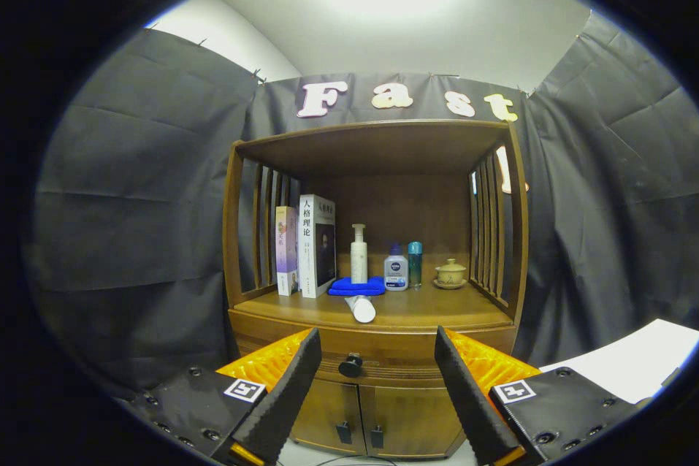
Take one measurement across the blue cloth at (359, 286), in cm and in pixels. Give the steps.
True size ≈ 13.0 cm
Edge pixels: (330, 287), (384, 286)
Size in pixels = √((384 - 330)² + (287 - 286)²) = 54 px
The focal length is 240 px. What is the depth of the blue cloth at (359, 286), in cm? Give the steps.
Depth = focal length × true size / size in pixels = 240 × 13.0 / 54 = 57.8 cm
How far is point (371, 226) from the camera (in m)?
0.72
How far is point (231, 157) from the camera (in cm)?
40.4
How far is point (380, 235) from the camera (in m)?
0.72
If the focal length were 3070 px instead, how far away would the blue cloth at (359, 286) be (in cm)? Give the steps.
Depth = focal length × true size / size in pixels = 3070 × 13.0 / 54 = 739.1 cm
